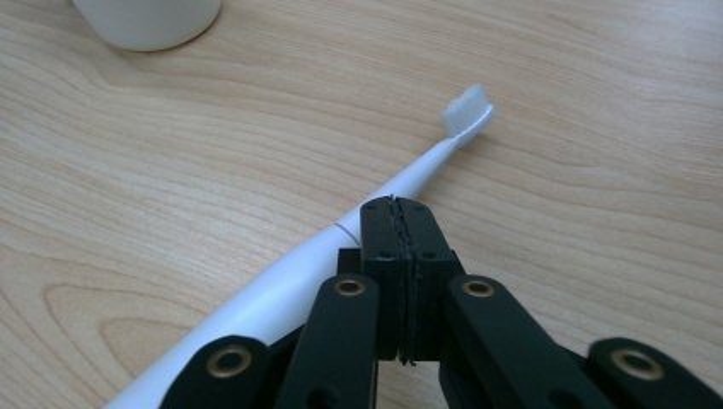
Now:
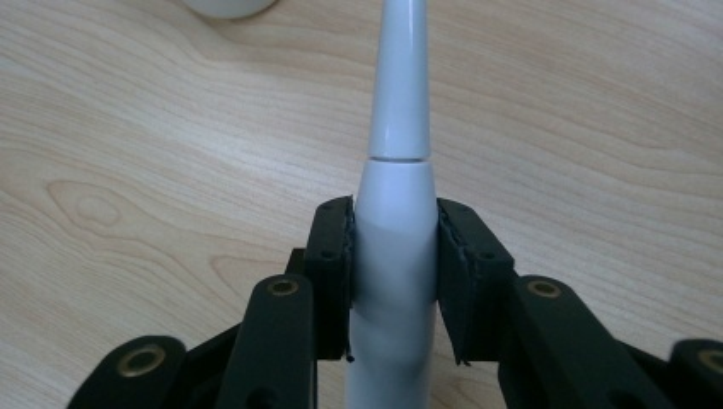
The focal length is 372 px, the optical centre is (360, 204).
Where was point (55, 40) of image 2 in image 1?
out of view
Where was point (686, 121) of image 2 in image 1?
[605, 141]
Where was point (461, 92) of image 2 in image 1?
[369, 114]
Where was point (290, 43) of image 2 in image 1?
[200, 72]
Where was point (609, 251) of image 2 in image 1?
[538, 276]
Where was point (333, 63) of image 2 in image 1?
[239, 89]
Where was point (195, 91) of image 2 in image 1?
[88, 112]
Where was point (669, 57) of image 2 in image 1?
[579, 85]
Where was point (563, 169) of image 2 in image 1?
[479, 186]
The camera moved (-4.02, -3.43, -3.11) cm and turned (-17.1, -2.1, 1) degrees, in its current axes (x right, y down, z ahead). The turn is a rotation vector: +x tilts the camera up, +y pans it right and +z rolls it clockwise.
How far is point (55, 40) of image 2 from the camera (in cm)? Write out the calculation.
Match in image 1: out of view, so can't triangulate
Depth by eye ≈ 21.1 cm
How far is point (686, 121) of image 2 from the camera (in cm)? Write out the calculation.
Match in image 1: (605, 141)
Lens distortion: small
Corrected for the turn = (605, 141) rotated by (17.1, 2.1, -1) degrees = (651, 8)
Parallax in y = 8 − 121 = -113 px
Pixels from centre = 8 − 204 = -196 px
Depth = (focal length × move down − pixels from centre × move ahead) ÷ parallax = (372 × (-3.43) − (-196) × (-3.11)) ÷ (-113) = (-1275.96 − 609.56) ÷ (-113) = -1885.52 ÷ (-113) = 16.7 cm
